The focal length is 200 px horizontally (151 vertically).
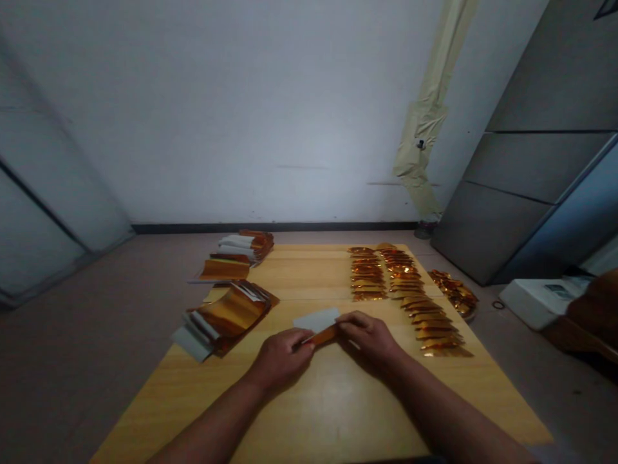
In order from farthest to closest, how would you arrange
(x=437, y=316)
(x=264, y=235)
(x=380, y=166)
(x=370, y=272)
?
(x=380, y=166), (x=264, y=235), (x=370, y=272), (x=437, y=316)

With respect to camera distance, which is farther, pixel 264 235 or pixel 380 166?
pixel 380 166

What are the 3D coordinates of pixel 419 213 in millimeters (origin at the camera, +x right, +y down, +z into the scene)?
(993, -225, 1680)

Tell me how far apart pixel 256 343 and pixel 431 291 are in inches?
17.18

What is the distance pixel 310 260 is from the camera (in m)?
0.65

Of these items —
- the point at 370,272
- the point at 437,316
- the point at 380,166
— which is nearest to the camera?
the point at 437,316

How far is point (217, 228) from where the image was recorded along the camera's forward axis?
198.7cm

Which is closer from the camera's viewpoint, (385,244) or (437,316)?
(437,316)

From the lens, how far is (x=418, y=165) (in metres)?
1.43

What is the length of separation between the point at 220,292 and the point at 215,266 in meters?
0.14

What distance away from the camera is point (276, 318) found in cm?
46.5

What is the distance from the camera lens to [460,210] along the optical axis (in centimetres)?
117.7

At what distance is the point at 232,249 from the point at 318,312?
33.4 cm

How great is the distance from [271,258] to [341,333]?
38.1 cm

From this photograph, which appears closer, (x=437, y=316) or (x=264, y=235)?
(x=437, y=316)

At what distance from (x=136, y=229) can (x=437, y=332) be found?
231.4 cm

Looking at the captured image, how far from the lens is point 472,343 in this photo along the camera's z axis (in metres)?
0.36

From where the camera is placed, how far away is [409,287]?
518 mm

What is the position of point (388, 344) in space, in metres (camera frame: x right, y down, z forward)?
(0.131, 0.244, 0.319)

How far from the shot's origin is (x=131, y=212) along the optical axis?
5.708ft

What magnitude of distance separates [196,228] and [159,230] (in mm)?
286

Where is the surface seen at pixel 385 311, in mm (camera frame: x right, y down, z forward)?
(178, 244, 452)

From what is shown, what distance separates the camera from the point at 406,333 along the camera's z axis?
398mm
